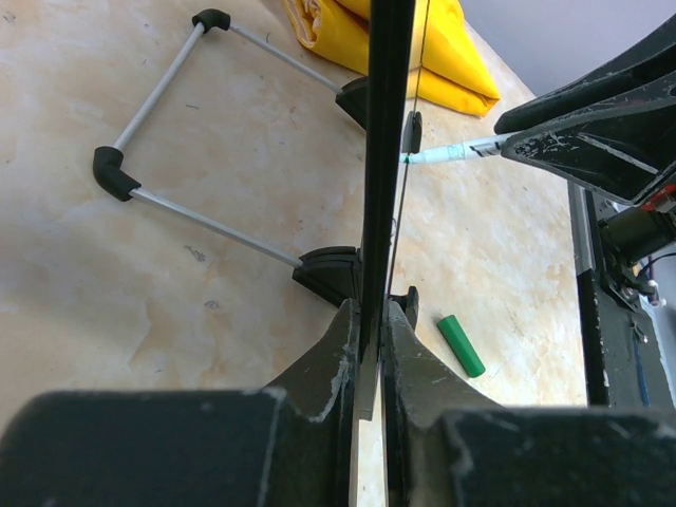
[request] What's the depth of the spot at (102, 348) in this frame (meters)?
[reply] Around 0.171 meters.
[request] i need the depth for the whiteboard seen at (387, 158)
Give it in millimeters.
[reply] Roughly 80 millimeters.
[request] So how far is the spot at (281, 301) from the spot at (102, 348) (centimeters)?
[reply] It comes to 8.1 centimeters.
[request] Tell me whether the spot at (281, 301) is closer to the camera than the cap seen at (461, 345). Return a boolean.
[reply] true
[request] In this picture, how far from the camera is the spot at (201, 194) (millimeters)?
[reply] 228 millimeters, roughly.
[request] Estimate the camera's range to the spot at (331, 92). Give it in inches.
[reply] 13.4 inches from the camera.
